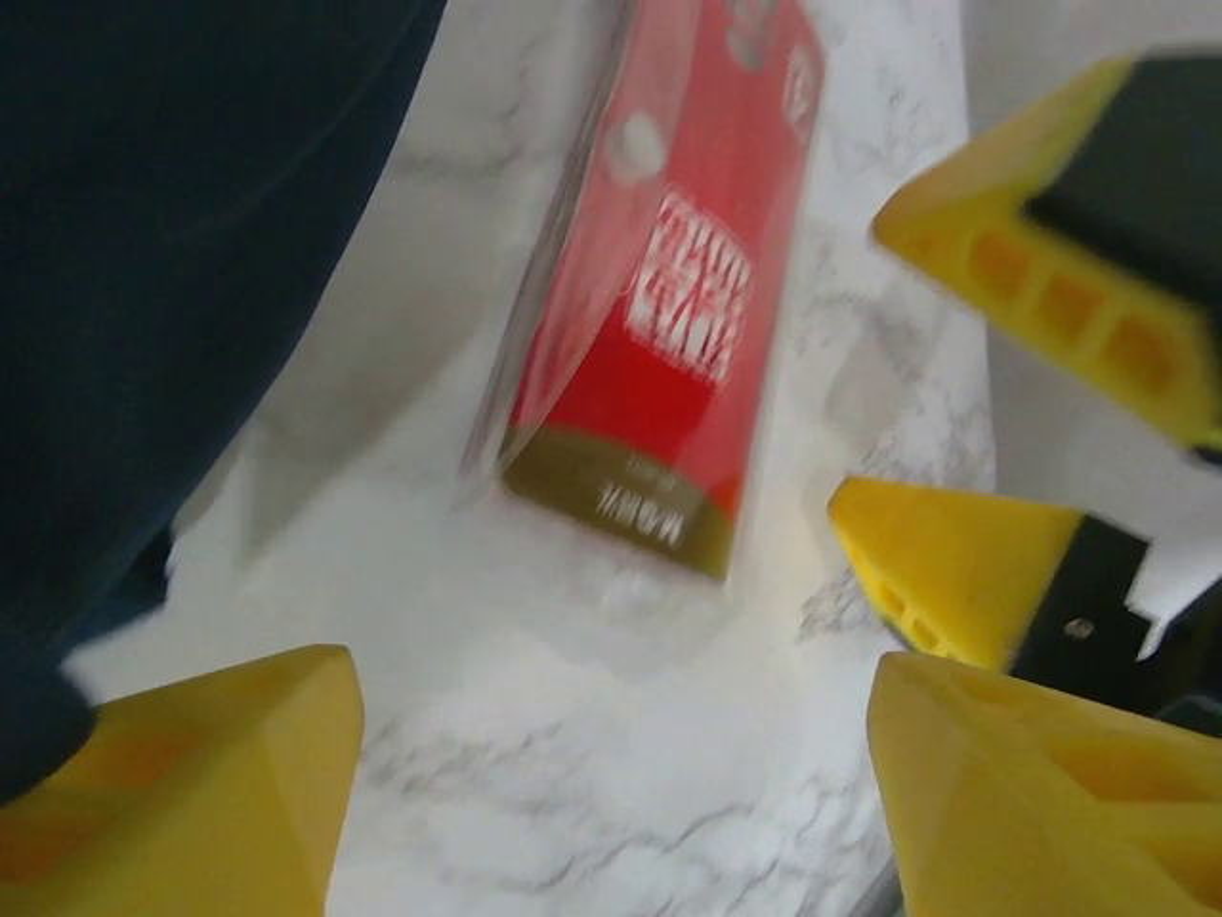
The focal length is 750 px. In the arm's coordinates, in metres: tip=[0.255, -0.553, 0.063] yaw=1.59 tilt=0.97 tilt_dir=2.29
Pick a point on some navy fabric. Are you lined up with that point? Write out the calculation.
Navy fabric: at (197, 144)
Where the gripper would land if it went straight down: (408, 635)
Error right in the image ≈ -0.037 m
Error up in the image ≈ 0.073 m
Image right, in the arm's axes = (cos(yaw), sin(yaw)) = (cos(1.59), sin(1.59)) = (-0.019, 1.000)
Image up, in the arm's axes = (-sin(yaw), cos(yaw)) = (-1.000, -0.019)
Move = error right × image right + error up × image up = -0.037 × (-0.019, 1.000) + 0.073 × (-1.000, -0.019) = (-0.072, -0.038) m
Target = tip + move = (0.255, -0.553) + (-0.072, -0.038) = (0.183, -0.591) m
Distance to move = √((-0.072)² + (-0.038)²) = 0.081 m
Lined up (within 0.02 m)? 0.081 ≥ 0.02, so no
